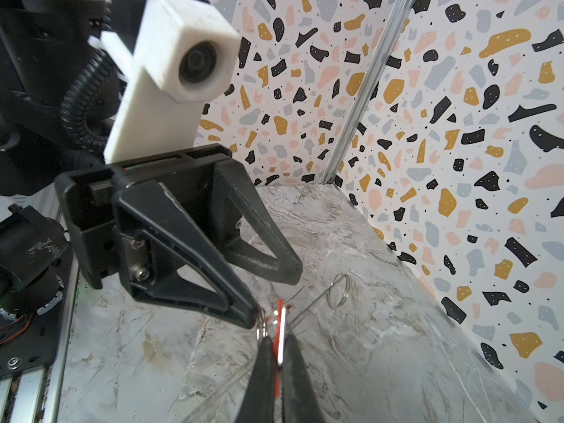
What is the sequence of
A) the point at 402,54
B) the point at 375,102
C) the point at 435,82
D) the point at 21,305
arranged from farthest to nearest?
the point at 375,102 > the point at 402,54 > the point at 435,82 > the point at 21,305

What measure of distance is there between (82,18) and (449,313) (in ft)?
2.574

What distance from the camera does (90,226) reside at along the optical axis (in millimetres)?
127

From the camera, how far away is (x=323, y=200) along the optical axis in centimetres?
79.5

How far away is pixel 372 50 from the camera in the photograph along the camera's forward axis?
69.5 cm

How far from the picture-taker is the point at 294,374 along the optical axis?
7.2 cm

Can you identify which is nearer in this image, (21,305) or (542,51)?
(21,305)

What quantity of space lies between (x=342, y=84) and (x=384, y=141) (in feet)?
0.669

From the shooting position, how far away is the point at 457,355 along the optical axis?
1.675 feet

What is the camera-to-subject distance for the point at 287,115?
71.8 cm

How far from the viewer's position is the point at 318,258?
23.52 inches

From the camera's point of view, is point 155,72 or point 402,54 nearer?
point 155,72

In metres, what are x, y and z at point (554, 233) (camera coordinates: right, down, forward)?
(0.493, 0.036, 0.447)

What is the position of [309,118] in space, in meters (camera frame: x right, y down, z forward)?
(0.083, -0.271, 0.754)

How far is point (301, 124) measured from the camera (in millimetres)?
756

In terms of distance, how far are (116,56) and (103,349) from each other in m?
0.391

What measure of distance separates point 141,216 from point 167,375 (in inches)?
13.11

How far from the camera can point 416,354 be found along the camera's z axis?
19.13 inches

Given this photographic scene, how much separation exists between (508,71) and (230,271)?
664mm

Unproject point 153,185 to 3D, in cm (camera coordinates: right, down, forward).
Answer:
(-6.7, -1.3, 12.6)

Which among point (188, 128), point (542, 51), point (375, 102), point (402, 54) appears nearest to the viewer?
point (188, 128)

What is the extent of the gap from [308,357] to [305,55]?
2.145 ft

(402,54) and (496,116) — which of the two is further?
(402,54)
